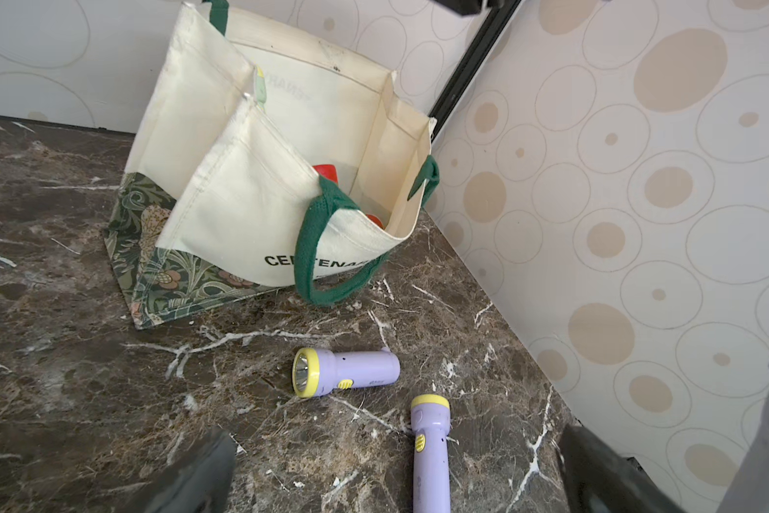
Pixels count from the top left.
Question: To slide the cream tote bag at (231,225) toward the centre of the photo, which side of it should you push on, left or right?
Answer: left

Question: Which direction, left or right, in the camera's frame, would you tell someone to slide the gripper so it sits level with the lilac flashlight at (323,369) side to side?
Answer: left

